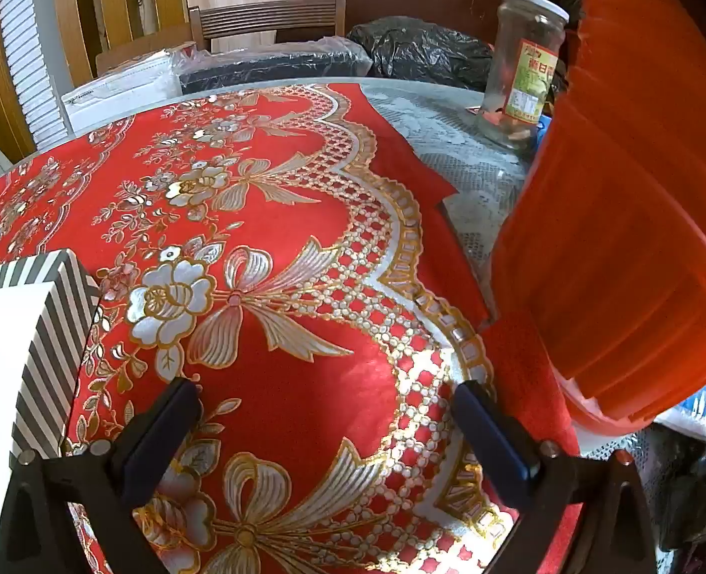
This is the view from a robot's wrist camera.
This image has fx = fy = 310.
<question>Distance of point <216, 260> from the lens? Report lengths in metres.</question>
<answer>Point <216, 260> sits about 0.148 m away.</answer>
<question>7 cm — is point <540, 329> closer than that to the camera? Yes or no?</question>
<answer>No</answer>
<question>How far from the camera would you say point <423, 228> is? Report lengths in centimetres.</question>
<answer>Looks like 16.5 cm.</answer>
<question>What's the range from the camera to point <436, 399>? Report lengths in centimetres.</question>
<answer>The camera is 11.2 cm from point <436, 399>.</answer>
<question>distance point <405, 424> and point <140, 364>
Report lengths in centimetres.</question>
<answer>Around 11.6 cm.</answer>
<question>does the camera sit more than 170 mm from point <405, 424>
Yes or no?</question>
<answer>No</answer>
